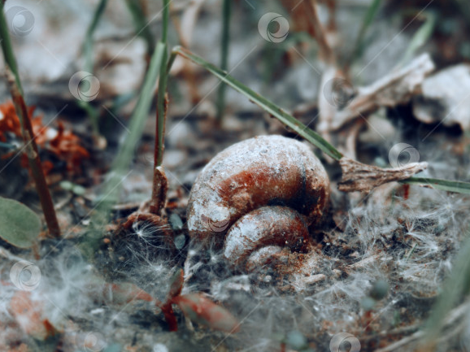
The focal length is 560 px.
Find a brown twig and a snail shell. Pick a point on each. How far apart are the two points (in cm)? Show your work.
Brown twig: at (33, 157), depth ≈ 11.0 cm
Snail shell: at (255, 196), depth ≈ 10.5 cm
Difference across the image ≈ 4.4 cm
Depth difference = 11.0 - 10.5 = 0.5 cm
Straight-line distance = √(difference across the image² + depth difference²) = √(4.4² + 0.5²) = 4.4 cm
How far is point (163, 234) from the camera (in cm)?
11.0
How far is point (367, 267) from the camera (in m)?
0.105
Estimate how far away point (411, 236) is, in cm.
11.0
